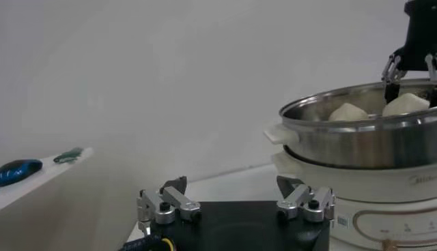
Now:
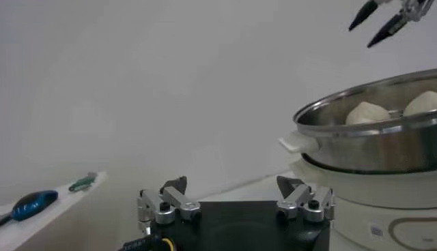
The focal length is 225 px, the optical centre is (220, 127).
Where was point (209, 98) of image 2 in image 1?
[202, 85]
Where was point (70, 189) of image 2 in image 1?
[55, 160]
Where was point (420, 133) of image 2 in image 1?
[391, 133]
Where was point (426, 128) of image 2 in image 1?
[396, 130]
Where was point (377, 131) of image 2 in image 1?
[354, 129]
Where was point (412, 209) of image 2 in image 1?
[375, 203]
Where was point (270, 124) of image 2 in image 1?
[258, 116]
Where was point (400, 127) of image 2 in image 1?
[374, 127]
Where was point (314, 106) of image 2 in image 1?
[300, 103]
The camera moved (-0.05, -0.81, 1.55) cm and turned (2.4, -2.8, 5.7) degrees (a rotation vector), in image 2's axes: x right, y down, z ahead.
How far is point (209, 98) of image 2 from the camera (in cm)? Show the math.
Same point in image 1: (202, 85)
Lens distortion: small
With the camera's turn undone = (202, 85) rotated by (-2.4, 2.8, -5.7) degrees = (210, 96)
Parallax in y = 96 - 98 = -2 px, too small to triangulate
Depth ≈ 67.5 cm
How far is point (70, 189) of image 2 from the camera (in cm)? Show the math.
Same point in image 1: (55, 160)
Lens distortion: small
With the camera's turn undone = (55, 160) rotated by (-2.4, 2.8, -5.7) degrees = (74, 184)
Parallax in y = 184 - 189 = -5 px, too small to triangulate
Depth ≈ 52.7 cm
